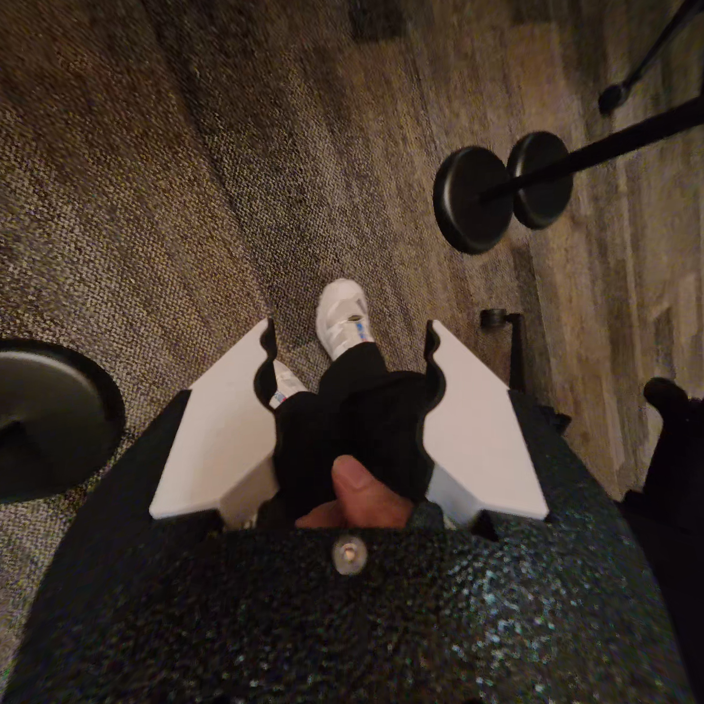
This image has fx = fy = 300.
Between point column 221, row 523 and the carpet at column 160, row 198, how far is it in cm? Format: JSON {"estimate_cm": 58.4}
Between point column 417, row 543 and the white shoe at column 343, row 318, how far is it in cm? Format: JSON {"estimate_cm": 51.9}
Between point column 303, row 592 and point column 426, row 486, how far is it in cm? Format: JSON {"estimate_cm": 3.8}
